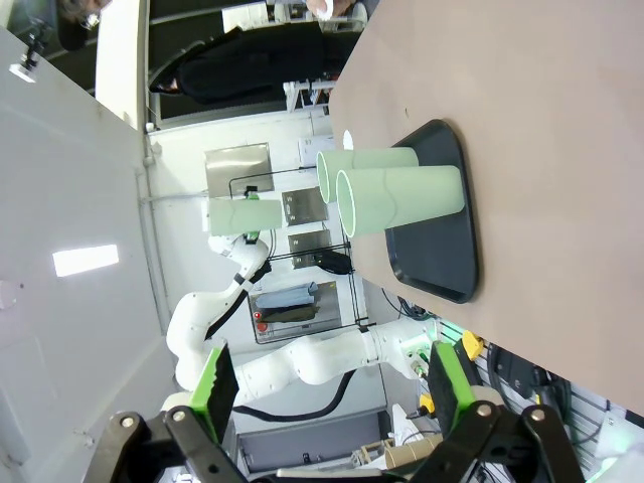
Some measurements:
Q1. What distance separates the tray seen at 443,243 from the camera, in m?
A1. 0.542 m.

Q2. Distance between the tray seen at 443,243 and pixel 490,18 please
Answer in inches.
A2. 13.1 in.

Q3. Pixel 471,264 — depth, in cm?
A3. 45.1 cm.

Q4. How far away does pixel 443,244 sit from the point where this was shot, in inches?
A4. 21.4 in.

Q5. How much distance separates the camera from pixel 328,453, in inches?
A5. 185.7 in.

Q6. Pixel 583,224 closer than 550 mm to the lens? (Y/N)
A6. Y.

